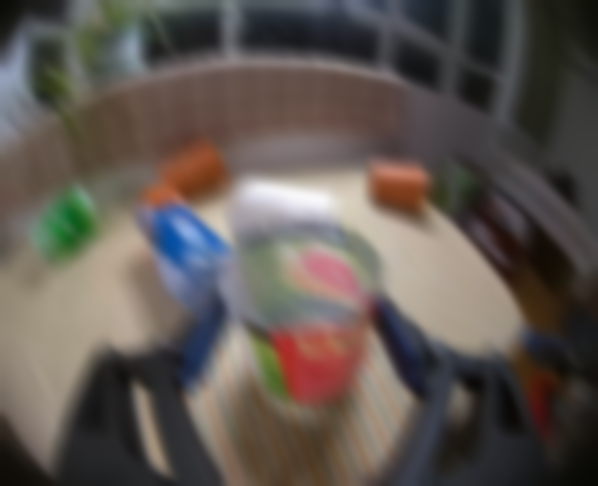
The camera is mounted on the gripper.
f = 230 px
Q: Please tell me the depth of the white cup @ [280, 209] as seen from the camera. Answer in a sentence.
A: The estimated depth of the white cup @ [280, 209] from the camera is 202 mm.
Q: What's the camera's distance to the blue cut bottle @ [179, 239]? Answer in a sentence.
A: The distance between the lens and the blue cut bottle @ [179, 239] is 163 mm.
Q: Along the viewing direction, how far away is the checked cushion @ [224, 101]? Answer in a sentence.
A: From the lens, the checked cushion @ [224, 101] is about 283 mm away.
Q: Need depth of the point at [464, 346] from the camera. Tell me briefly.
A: The point at [464, 346] sits 173 mm from the camera.
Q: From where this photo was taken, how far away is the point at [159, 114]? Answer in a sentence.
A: The point at [159, 114] lies at roughly 250 mm from the camera.
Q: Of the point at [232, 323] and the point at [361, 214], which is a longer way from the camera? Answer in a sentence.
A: Of the point at [232, 323] and the point at [361, 214], the one with the larger depth is the point at [361, 214].
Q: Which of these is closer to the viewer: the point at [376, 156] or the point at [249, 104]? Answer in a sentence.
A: The point at [376, 156] and the point at [249, 104] differ in depth, and the closer of them is the point at [249, 104].
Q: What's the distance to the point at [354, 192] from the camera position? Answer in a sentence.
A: From where the picture was taken, the point at [354, 192] is about 359 mm away.
